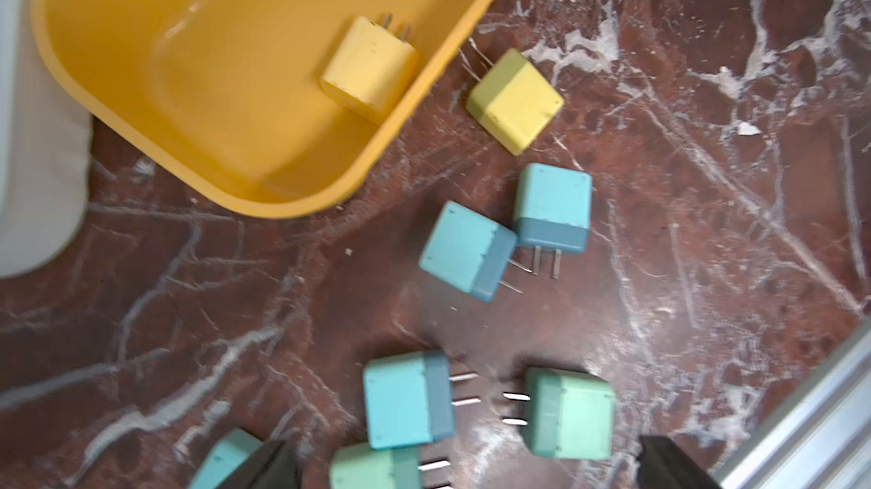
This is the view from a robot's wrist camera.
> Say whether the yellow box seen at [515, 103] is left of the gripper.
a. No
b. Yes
a. No
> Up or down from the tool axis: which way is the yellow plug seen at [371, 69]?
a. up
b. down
a. up
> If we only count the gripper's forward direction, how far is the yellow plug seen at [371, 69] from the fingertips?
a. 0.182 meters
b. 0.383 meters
a. 0.182 meters
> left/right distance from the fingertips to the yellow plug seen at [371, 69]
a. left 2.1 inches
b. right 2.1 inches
a. left 2.1 inches
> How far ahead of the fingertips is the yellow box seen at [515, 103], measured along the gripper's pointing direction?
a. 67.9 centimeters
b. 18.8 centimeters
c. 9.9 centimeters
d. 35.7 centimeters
b. 18.8 centimeters
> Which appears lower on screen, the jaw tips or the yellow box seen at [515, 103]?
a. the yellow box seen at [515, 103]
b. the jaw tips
b. the jaw tips
